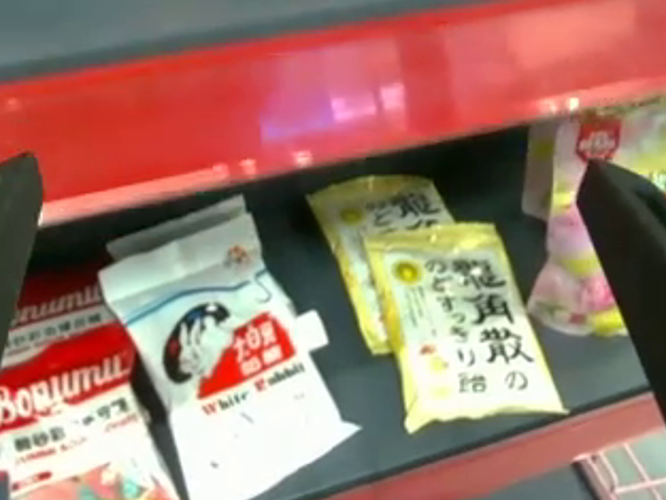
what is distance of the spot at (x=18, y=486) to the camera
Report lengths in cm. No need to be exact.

49 cm

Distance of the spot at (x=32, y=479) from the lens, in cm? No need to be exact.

49 cm

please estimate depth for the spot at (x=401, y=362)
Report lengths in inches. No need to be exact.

23 in

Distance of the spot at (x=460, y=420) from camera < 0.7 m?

yep

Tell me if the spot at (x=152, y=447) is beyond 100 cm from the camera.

nope

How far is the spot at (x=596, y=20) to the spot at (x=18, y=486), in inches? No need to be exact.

18 in

